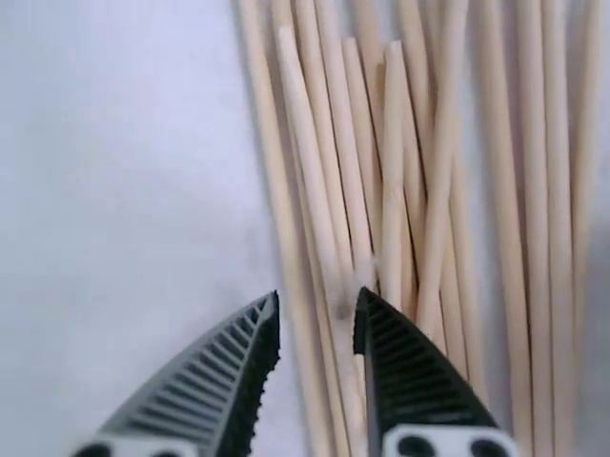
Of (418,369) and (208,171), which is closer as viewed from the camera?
(418,369)

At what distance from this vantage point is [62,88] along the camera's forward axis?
0.14 meters

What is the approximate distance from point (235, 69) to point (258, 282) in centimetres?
6.8

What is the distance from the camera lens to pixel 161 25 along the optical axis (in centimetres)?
13.4

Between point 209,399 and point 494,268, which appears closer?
point 209,399

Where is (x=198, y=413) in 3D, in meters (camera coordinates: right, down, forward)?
(-0.021, 0.036, 0.084)

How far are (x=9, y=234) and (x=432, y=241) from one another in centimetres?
13.9

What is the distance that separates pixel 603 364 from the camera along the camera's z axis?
13.8cm

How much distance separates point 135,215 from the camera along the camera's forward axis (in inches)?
5.54

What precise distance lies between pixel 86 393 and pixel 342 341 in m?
0.09

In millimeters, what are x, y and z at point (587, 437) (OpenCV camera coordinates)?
(92, 68, 140)

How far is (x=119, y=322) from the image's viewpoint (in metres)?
0.14

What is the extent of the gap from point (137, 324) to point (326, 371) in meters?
0.07

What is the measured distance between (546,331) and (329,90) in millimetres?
102

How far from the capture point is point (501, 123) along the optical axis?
129 millimetres

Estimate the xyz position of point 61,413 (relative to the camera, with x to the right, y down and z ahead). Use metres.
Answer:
(-0.085, 0.064, 0.150)

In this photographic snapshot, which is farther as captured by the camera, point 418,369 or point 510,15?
point 510,15

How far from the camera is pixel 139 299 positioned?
0.14m

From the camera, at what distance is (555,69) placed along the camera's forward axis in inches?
5.01

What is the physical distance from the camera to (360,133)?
134mm

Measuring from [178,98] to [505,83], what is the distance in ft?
0.33
